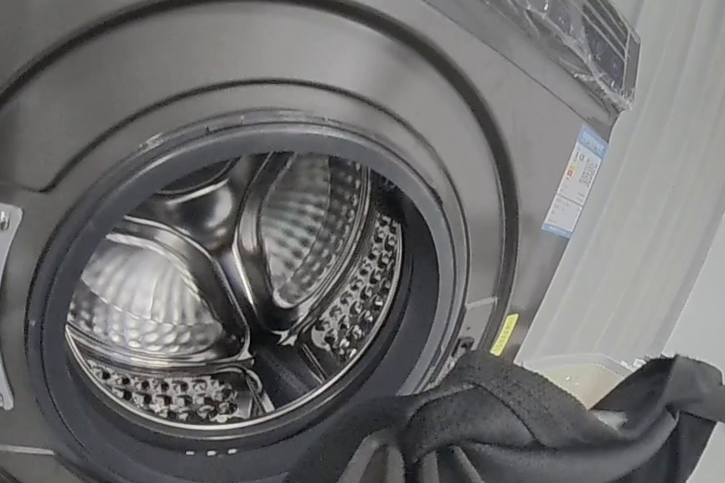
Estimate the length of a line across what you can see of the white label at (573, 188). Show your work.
Actual span: about 11.6 cm
Edge pixels: (556, 233), (596, 133)
Span in pixels = sqrt((596 - 556)^2 + (233 - 133)^2) = 108 px
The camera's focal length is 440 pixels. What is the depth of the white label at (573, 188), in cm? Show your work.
Depth = focal length * actual span / span in pixels = 440 * 11.6 / 108 = 47.3 cm
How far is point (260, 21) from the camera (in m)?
0.23
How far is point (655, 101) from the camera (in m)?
1.29
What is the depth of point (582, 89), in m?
0.40
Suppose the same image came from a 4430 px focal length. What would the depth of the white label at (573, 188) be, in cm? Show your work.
Depth = focal length * actual span / span in pixels = 4430 * 11.6 / 108 = 475.8 cm
